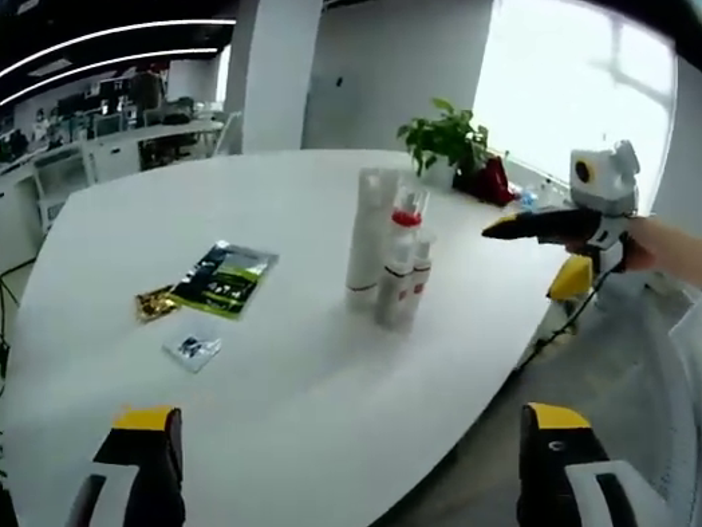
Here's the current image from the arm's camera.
hey which is further back, pixel <354, 274> or pixel <583, 243>
Tell me briefly.

Of pixel <354, 274> and pixel <583, 243>, the one sitting further away is pixel <354, 274>.

what is distance of pixel <121, 243> to the camera
Tell me briefly.

From where the picture was taken, pixel <121, 243> is about 42.7 cm away.

What's the distance to pixel <482, 421> from the camera position? Tell me briefly.

The camera is separated from pixel <482, 421> by 25.7 cm.

